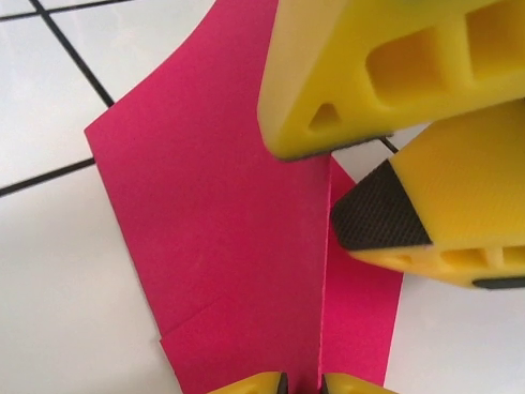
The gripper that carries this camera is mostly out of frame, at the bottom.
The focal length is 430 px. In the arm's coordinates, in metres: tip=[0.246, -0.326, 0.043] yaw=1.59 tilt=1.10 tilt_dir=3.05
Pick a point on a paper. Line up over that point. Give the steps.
Paper: pixel (225, 224)
Spot straight below the gripper: (304, 392)
Gap right in the picture ≈ -0.022 m
Gap up in the picture ≈ 0.048 m
Picture right, in the arm's axes = (cos(yaw), sin(yaw)) = (cos(1.59), sin(1.59)) = (-0.019, 1.000)
Picture up, in the arm's axes = (-sin(yaw), cos(yaw)) = (-1.000, -0.019)
Move = gap right × picture right + gap up × picture up = -0.022 × (-0.019, 1.000) + 0.048 × (-1.000, -0.019) = (-0.048, -0.023) m
Target = tip + move = (0.246, -0.326) + (-0.048, -0.023) = (0.198, -0.349) m
Distance to move = √((-0.048)² + (-0.023)²) = 0.053 m
Lined up already (within 0.02 m)? 0.053 ≥ 0.02, so no
